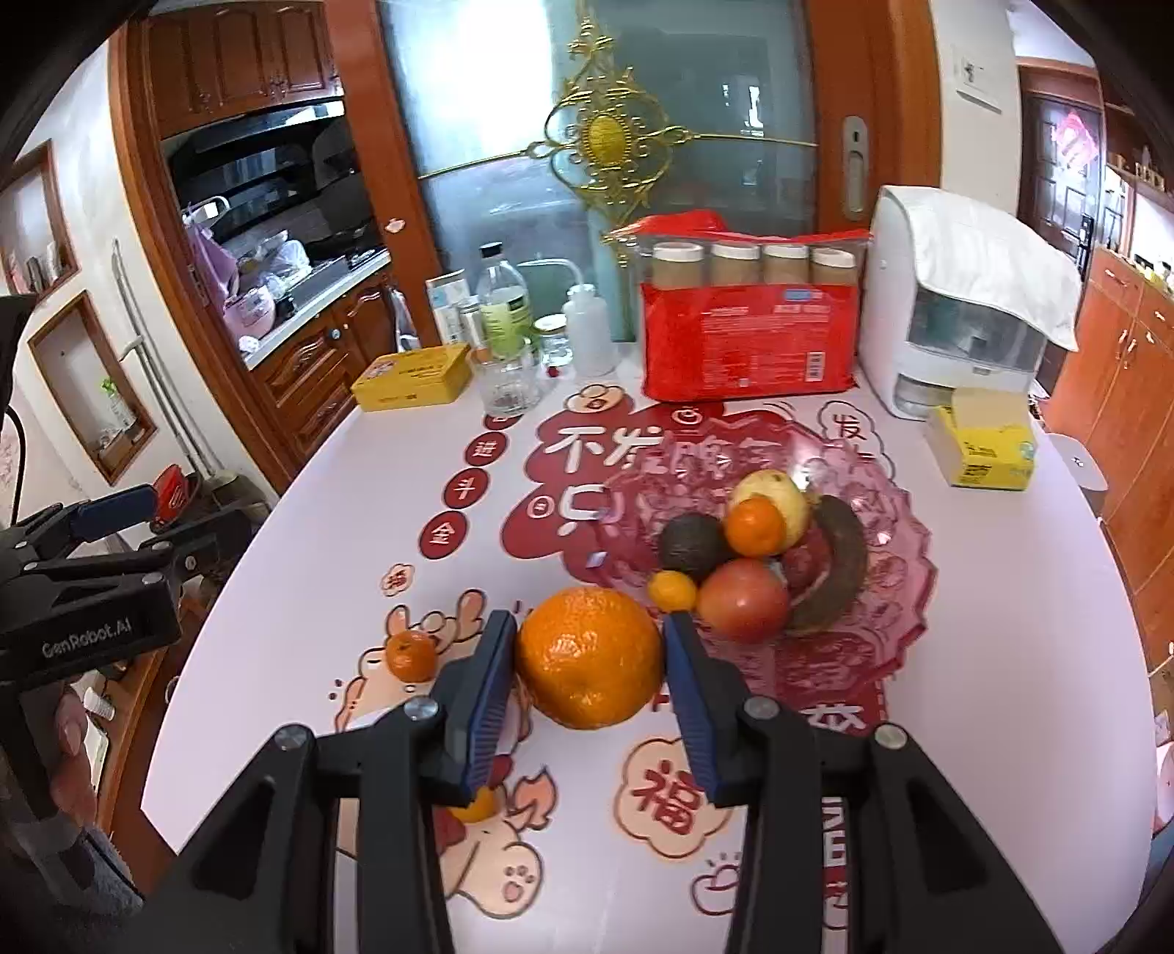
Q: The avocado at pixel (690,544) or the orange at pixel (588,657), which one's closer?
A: the orange
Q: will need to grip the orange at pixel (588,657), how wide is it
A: 3.6 cm
